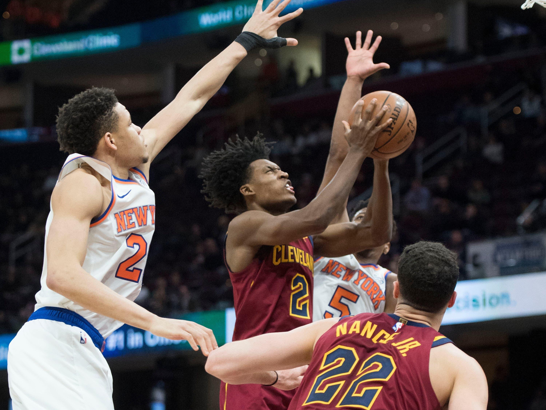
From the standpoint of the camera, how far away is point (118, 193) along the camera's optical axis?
119 inches

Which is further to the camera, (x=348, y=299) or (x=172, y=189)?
(x=172, y=189)

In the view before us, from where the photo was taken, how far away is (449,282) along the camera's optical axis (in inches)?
99.7

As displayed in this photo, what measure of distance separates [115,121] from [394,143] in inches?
52.5

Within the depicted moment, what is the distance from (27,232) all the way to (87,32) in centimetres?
621

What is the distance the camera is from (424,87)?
17.6 metres

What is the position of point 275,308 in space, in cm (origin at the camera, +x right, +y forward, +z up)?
(1, 358, -49)

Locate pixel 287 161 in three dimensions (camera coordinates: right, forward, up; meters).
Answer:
(0.32, 16.85, 0.98)

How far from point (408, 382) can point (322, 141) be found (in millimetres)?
14789

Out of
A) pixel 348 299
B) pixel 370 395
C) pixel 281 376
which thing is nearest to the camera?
pixel 370 395

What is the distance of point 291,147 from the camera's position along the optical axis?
57.1 feet

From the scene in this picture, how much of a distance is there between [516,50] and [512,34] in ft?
6.78

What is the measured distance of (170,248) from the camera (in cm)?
1518

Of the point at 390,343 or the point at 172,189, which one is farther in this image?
the point at 172,189

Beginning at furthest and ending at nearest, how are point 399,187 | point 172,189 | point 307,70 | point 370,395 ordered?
1. point 307,70
2. point 172,189
3. point 399,187
4. point 370,395

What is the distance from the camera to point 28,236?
1710 cm

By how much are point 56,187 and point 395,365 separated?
4.76ft

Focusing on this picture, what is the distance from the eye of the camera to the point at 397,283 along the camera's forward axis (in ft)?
8.66

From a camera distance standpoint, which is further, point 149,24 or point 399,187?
point 149,24

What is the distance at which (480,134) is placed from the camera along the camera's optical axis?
49.6 feet

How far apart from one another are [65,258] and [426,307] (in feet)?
4.23

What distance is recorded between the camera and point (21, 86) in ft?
77.4

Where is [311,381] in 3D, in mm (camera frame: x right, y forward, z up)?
(129, 2479, -585)
